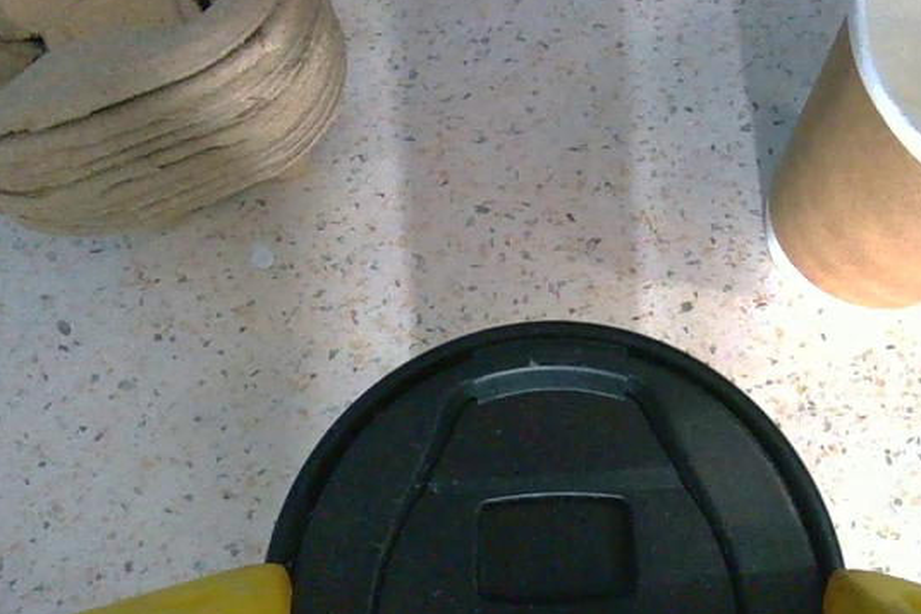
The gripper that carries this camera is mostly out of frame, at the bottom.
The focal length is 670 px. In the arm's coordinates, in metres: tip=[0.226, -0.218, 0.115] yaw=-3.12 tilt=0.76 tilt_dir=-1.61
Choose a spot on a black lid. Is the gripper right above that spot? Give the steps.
Black lid: pixel (559, 551)
Where the gripper would land: (555, 606)
Error right in the picture ≈ 0.000 m
Error up in the picture ≈ 0.008 m
Picture right, in the arm's axes = (cos(yaw), sin(yaw)) = (cos(-3.12), sin(-3.12)) = (-1.000, -0.022)
Picture up, in the arm's axes = (-sin(yaw), cos(yaw)) = (0.022, -1.000)
Move = error right × picture right + error up × picture up = 0.000 × (-1.000, -0.022) + 0.008 × (0.022, -1.000) = (0.000, -0.008) m
Goal = tip + move = (0.226, -0.218) + (0.000, -0.008) = (0.226, -0.226) m
Length of the move = √(0.000² + (-0.008)²) = 0.008 m
Lined up (within 0.02 m)? 0.008 < 0.02, so yes
